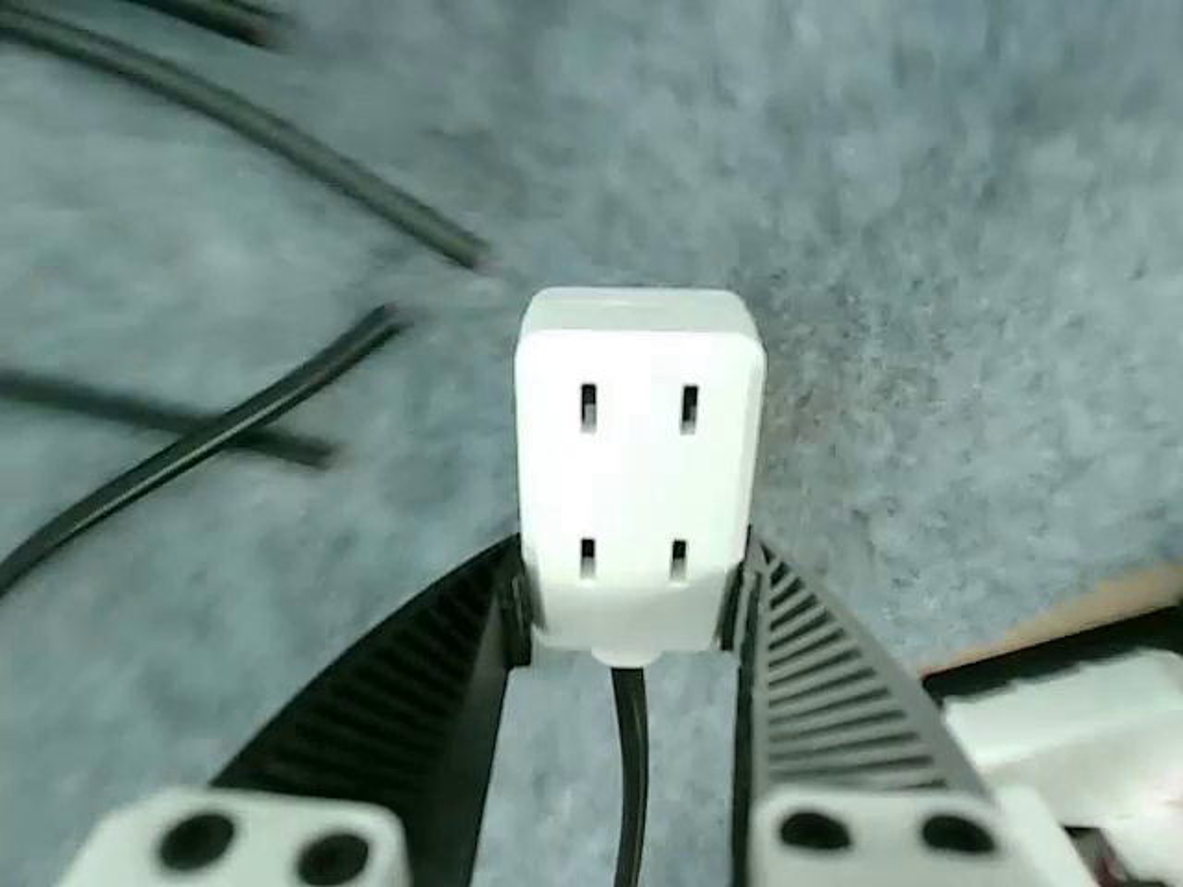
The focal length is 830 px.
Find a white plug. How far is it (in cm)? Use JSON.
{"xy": [638, 383], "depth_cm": 10.3}
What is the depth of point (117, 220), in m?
0.131
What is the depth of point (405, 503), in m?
0.161
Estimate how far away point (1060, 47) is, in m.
0.129
